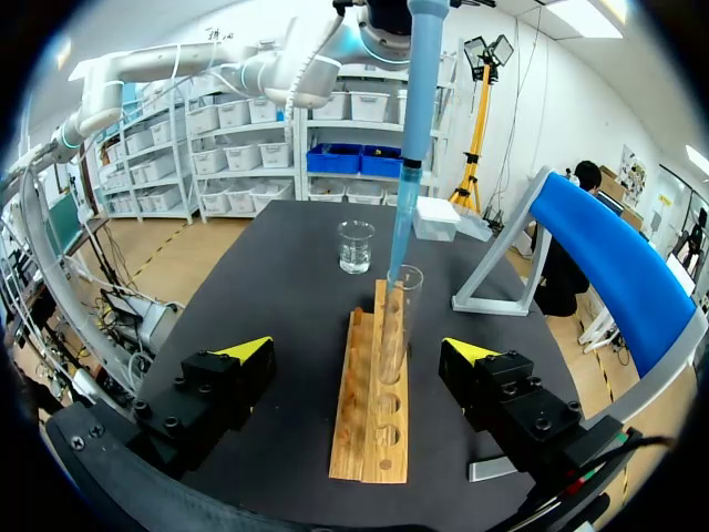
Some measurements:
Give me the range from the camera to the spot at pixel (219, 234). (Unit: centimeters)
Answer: 194.4 cm
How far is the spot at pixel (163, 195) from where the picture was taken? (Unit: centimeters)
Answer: 196.1 cm
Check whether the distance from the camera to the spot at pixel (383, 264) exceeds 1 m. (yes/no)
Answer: No
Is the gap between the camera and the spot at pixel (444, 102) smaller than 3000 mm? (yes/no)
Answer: Yes
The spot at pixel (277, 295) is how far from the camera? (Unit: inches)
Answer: 15.3 in
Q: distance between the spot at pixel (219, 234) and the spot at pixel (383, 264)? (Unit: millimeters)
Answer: 2029 mm
